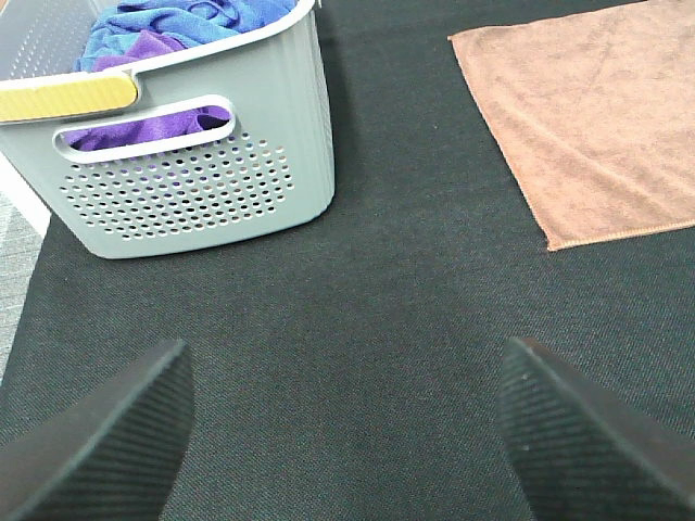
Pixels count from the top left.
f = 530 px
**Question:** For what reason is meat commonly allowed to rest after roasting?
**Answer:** Resting allows the meat to retain more of its juices when it is carved.

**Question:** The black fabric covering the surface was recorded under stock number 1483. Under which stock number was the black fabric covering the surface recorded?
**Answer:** Stock number 1483

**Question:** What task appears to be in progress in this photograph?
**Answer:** Sorting or folding cloths

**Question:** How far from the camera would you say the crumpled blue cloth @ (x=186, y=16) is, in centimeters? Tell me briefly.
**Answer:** The crumpled blue cloth @ (x=186, y=16) lies at roughly 54.3 cm from the camera.

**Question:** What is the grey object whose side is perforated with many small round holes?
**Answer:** It is a plastic laundry basket.

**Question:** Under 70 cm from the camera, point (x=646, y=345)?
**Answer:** yes

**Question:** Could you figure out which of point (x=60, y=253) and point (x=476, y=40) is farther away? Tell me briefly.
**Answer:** Ranking point (x=60, y=253) and point (x=476, y=40) by depth, the farther comes out as point (x=476, y=40).

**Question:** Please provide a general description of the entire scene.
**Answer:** A grey plastic basket containing blue and purple cloths stands on a surface covered with black fabric. A peach-coloured cloth lies flat to the right, and two dark, blurred gripper fingers extend into the lower part of the view.

